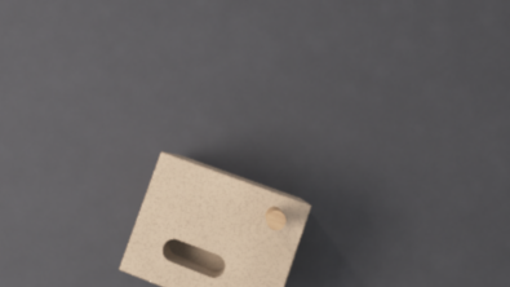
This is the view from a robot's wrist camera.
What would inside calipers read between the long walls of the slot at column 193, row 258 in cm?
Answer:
1.4 centimeters
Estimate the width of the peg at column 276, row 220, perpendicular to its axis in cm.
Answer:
1.0 centimeters
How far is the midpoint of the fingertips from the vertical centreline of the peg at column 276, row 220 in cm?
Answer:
3.3 centimeters
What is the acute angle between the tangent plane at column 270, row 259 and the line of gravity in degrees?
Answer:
90°
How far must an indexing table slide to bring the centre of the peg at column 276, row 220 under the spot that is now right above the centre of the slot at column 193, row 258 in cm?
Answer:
5.3 centimeters
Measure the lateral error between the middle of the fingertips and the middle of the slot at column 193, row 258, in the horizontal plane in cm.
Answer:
2.3 centimeters
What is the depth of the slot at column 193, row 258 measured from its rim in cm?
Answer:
2.4 centimeters
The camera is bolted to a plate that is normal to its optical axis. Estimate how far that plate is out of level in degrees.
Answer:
3°
